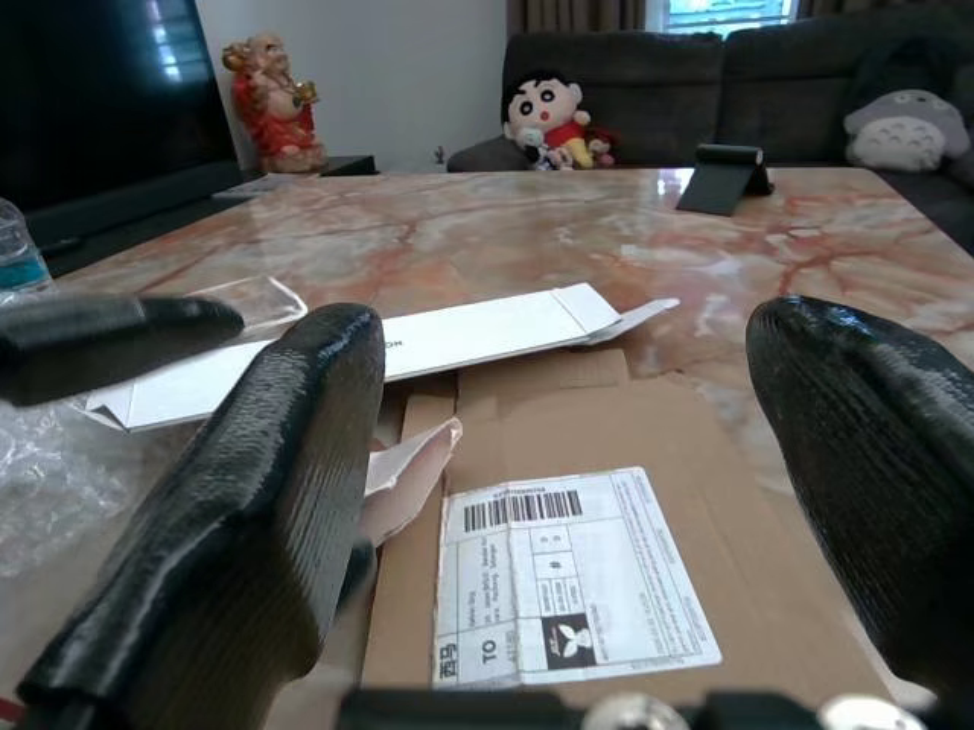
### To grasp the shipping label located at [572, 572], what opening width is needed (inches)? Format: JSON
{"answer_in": 3.6}

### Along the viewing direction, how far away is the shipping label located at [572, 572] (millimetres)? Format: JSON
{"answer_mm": 230}

